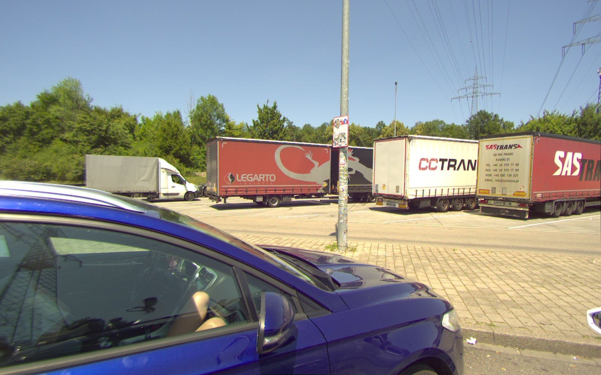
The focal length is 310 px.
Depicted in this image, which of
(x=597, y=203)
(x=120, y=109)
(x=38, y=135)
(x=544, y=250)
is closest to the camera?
(x=544, y=250)

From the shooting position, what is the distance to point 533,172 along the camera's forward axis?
1445cm

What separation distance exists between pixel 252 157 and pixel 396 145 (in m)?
8.18

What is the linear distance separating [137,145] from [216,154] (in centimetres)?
2697

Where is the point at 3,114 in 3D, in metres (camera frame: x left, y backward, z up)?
(36.14, -37.16, 8.76)

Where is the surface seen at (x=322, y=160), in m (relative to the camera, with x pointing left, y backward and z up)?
(-1.31, -20.77, 1.91)

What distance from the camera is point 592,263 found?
222 inches

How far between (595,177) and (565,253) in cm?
1716

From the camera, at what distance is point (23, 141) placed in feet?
119

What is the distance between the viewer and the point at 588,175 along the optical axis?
17670 millimetres

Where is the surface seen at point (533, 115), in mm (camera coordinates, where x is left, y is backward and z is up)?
(-29036, -38852, 8968)

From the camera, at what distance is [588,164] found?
57.6 feet

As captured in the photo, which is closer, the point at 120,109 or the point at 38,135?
the point at 38,135

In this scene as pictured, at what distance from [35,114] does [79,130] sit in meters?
8.42

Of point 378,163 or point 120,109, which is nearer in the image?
point 378,163

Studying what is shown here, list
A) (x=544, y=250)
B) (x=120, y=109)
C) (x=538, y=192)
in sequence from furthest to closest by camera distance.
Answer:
(x=120, y=109)
(x=538, y=192)
(x=544, y=250)

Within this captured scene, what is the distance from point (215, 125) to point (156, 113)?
1031 cm

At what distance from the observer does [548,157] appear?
15196mm

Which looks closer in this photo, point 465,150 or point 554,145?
point 554,145

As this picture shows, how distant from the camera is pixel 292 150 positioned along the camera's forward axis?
1962 centimetres

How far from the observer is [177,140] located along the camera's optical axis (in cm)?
3656

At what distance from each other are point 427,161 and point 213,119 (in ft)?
103

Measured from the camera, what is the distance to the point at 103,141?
3763cm
